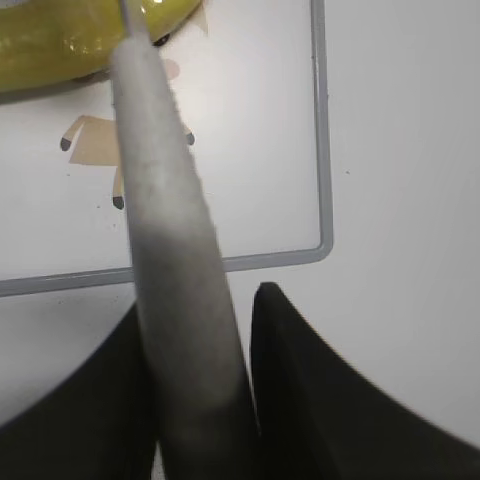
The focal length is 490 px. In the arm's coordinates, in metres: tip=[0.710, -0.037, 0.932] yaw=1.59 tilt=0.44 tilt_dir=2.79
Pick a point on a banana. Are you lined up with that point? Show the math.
Banana: pixel (15, 41)
Where the gripper would land: (160, 263)
Gap right in the image ≈ -0.064 m
Gap up in the image ≈ 0.100 m
Image right, in the arm's axes = (cos(yaw), sin(yaw)) = (cos(1.59), sin(1.59)) = (-0.019, 1.000)
Image up, in the arm's axes = (-sin(yaw), cos(yaw)) = (-1.000, -0.019)
Move = gap right × image right + gap up × image up = -0.064 × (-0.019, 1.000) + 0.100 × (-1.000, -0.019) = (-0.099, -0.066) m
Goal = tip + move = (0.710, -0.037) + (-0.099, -0.066) = (0.611, -0.103) m
Distance to move = √((-0.099)² + (-0.066)²) = 0.119 m
Lined up (within 0.02 m)? 0.119 ≥ 0.02, so no
